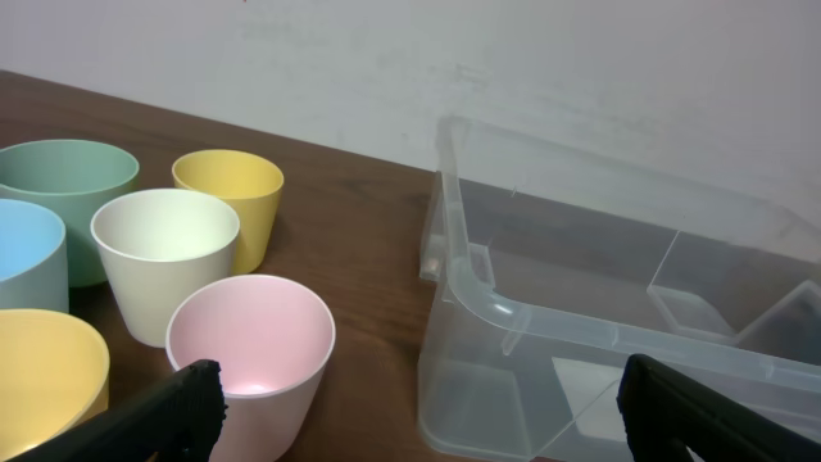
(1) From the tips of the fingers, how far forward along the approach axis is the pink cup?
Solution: ~0.120 metres.
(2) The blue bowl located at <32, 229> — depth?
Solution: ~0.231 metres.
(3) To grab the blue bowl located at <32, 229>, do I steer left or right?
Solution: Left.
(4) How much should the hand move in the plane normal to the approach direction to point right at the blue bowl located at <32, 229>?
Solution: 0.213 metres to the left, then 0.028 metres down.
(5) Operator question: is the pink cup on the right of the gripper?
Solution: No.
